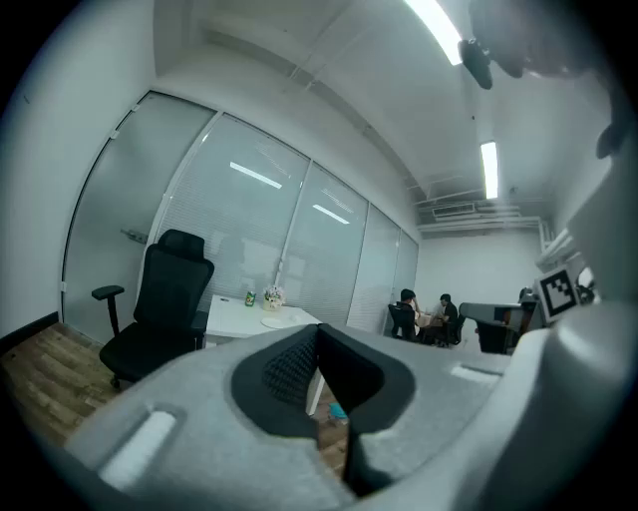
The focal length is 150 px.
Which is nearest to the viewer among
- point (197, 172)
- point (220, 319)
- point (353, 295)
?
point (220, 319)

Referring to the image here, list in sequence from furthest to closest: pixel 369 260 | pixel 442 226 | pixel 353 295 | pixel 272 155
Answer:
1. pixel 442 226
2. pixel 369 260
3. pixel 353 295
4. pixel 272 155

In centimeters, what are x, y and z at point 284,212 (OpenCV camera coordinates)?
(-35.0, -41.1, 144.3)

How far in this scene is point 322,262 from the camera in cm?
170.5

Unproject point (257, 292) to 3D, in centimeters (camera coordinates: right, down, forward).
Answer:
(-56.3, 35.9, 128.3)

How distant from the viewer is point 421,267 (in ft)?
11.095

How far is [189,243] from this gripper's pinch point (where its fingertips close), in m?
1.213

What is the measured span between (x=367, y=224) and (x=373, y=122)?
5.496 feet

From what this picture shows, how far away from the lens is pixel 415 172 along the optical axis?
8.402ft

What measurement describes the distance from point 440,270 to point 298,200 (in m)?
3.623

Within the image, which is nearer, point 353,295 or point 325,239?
point 325,239

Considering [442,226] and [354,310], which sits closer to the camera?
[354,310]

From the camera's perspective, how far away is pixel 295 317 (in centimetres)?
107.6

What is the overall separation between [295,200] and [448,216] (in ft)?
12.143

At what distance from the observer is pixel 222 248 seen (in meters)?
1.121

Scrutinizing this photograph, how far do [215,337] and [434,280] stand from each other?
13.494 feet

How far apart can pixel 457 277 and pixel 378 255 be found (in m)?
2.331

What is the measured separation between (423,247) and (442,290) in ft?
3.997

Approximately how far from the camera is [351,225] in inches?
78.64

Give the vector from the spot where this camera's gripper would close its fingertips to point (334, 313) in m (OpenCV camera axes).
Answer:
(0.175, 0.708, 1.697)

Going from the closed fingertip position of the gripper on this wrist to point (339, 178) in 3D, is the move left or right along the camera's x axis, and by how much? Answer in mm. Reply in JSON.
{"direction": "right", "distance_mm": 253}

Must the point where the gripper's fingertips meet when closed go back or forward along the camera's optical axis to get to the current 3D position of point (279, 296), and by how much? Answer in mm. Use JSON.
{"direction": "forward", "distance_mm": 998}

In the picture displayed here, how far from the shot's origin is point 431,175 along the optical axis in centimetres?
250.0

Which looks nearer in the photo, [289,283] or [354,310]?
[289,283]

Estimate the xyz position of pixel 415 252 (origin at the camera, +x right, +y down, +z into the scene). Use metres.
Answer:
(2.352, -0.033, 3.354)

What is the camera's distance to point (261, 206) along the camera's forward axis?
1.310 meters

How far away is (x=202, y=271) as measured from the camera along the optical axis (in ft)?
3.029
